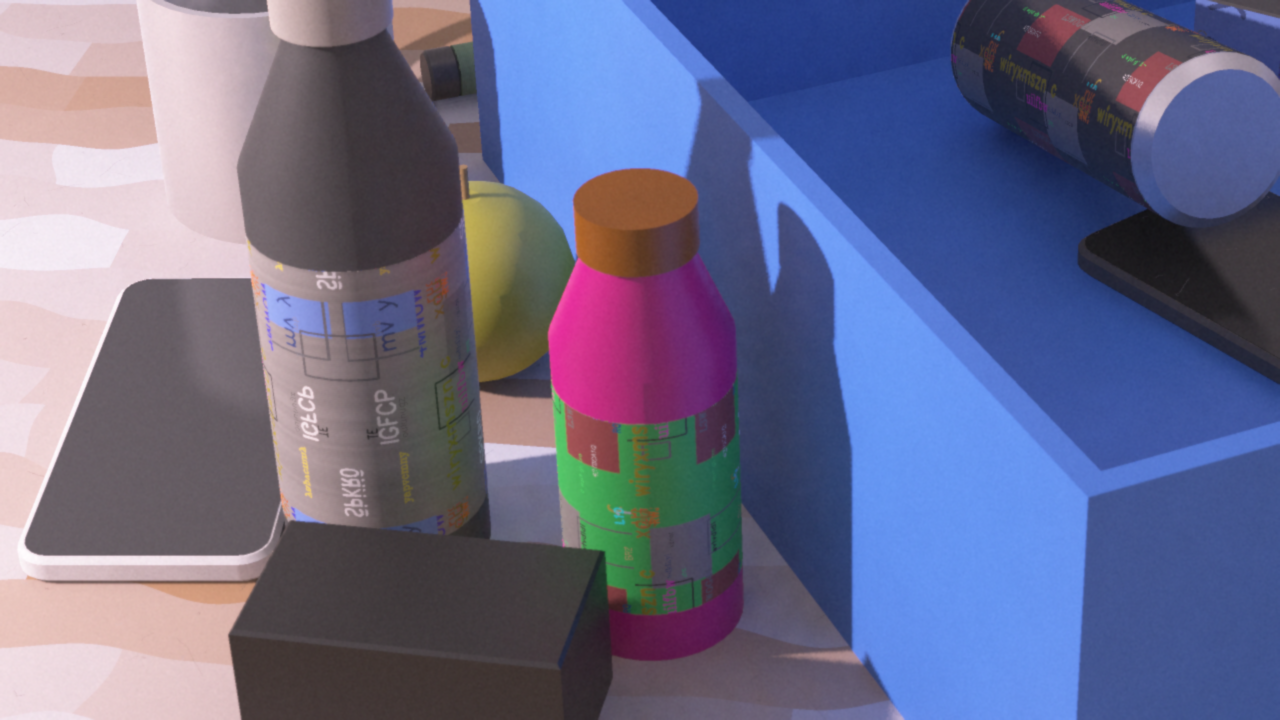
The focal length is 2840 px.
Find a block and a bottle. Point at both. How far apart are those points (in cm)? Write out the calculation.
Block: pixel (422, 629), depth ≈ 67.1 cm
Bottle: pixel (649, 416), depth ≈ 68.3 cm
Gap across the image ≈ 7.4 cm
Depth gap = 68.3 − 67.1 = 1.2 cm
Straight-line distance = √(gap across the image² + depth gap²) = √(7.4² + 1.2²) = 7.5 cm
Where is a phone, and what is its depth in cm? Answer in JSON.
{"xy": [164, 447], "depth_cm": 80.0}
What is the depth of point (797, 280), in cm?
69.8
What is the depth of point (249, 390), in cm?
82.3
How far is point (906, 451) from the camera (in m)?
0.657
